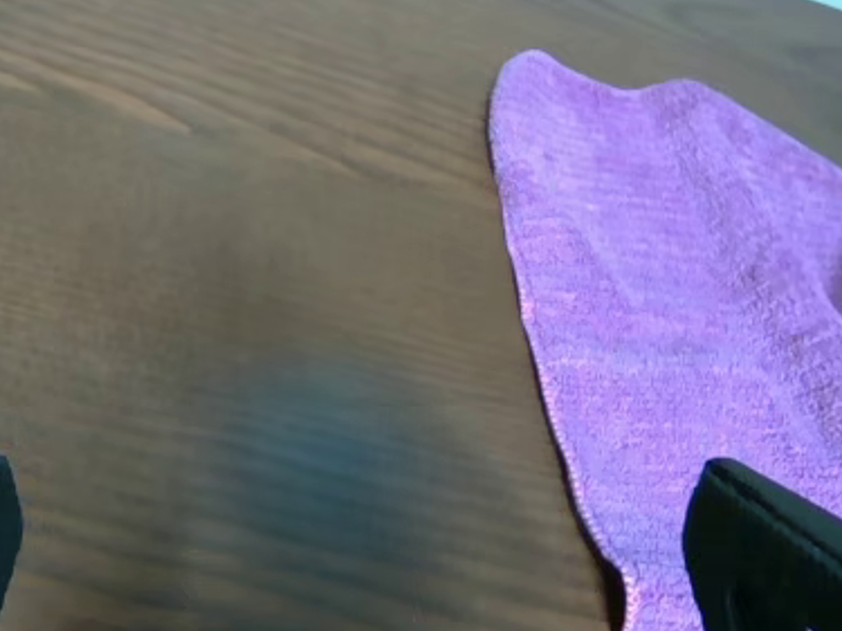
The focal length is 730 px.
- How far must the end effector move forward until its tips are level with the cloth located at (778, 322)? Round it.
- 21 centimeters.
- How far do the fingertips need to slide left or right to match up with the cloth? Round it.
- Right by 20 centimeters.
